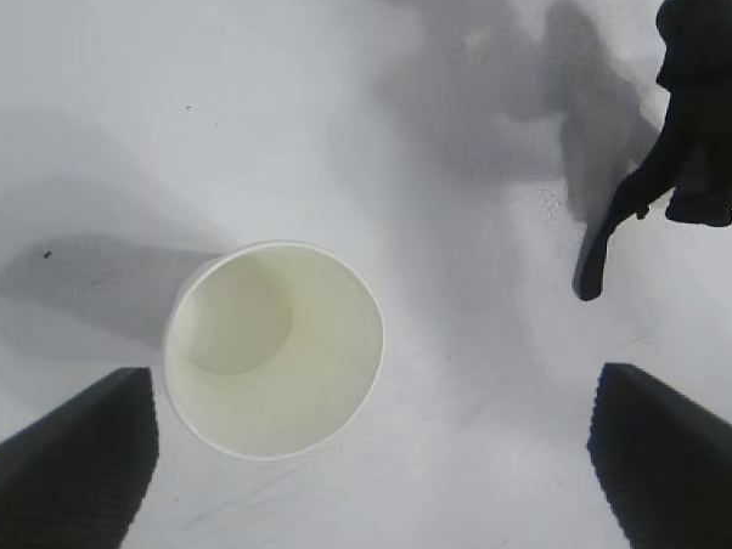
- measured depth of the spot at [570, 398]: 35.2 centimeters.
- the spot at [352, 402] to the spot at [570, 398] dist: 18.2 centimeters.
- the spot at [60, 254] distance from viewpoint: 24.2 centimeters.
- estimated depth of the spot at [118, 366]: 25.4 centimeters.
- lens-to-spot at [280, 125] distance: 27.1 centimeters.
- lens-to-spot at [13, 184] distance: 23.3 centimeters.
